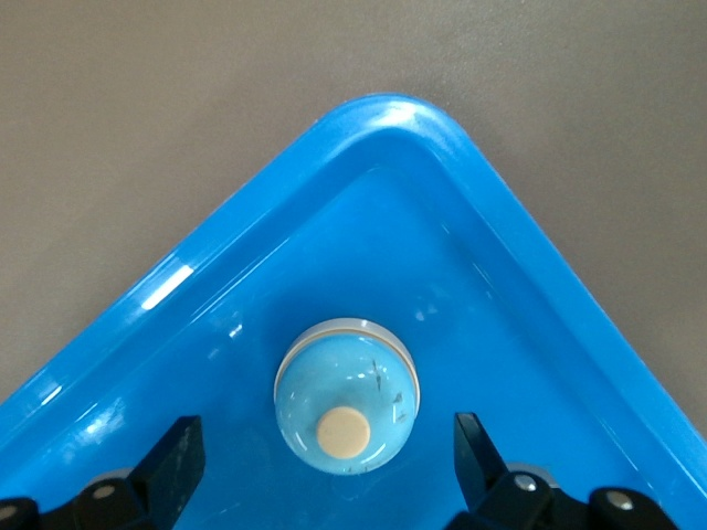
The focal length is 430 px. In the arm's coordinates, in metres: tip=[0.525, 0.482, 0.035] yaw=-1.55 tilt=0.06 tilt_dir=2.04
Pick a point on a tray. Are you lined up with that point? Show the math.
Tray: at (381, 220)
Spot straight below the gripper: (327, 422)
Gap right in the image ≈ 0.022 m
Gap up in the image ≈ 0.076 m
Image right, in the arm's axes = (cos(yaw), sin(yaw)) = (cos(-1.55), sin(-1.55)) = (0.021, -1.000)
Image up, in the arm's axes = (-sin(yaw), cos(yaw)) = (1.000, 0.021)
Move = gap right × image right + gap up × image up = 0.022 × (0.021, -1.000) + 0.076 × (1.000, 0.021) = (0.076, -0.020) m
Target = tip + move = (0.525, 0.482) + (0.076, -0.020) = (0.601, 0.462) m
Length of the move = √(0.076² + (-0.020)²) = 0.079 m
Lined up (within 0.02 m)? 0.079 ≥ 0.02, so no
